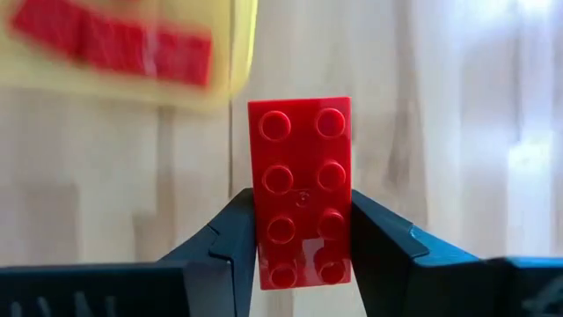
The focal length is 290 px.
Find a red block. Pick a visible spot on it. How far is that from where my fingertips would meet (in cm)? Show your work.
Where the fingertips would meet: at (307, 206), depth ≈ 10.9 cm
Red block: at (300, 128), depth ≈ 8.5 cm
Ahead = object depth - fingertip depth = 8.5 - 10.9 = -2.4 cm
Right of the fingertips ≈ -0.5 cm
Down from the fingertips ≈ -2.7 cm
Distance = √(ahead² + right² + down²) = √((-2.4)² + (-0.5)² + (-2.7)²) = 3.6 cm
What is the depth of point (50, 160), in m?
0.163
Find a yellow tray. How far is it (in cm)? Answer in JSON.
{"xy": [33, 70], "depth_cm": 16.1}
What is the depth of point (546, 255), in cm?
23.6
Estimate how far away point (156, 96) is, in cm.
17.5
